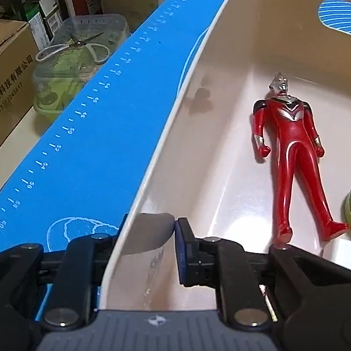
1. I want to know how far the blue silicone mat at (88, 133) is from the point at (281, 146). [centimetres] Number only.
15.3
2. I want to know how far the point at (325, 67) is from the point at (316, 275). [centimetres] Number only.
24.9
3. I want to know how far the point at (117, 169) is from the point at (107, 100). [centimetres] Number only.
7.3
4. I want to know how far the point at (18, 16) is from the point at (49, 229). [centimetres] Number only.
82.1
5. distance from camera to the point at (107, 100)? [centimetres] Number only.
27.5
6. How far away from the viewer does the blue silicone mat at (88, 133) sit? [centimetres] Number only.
25.7
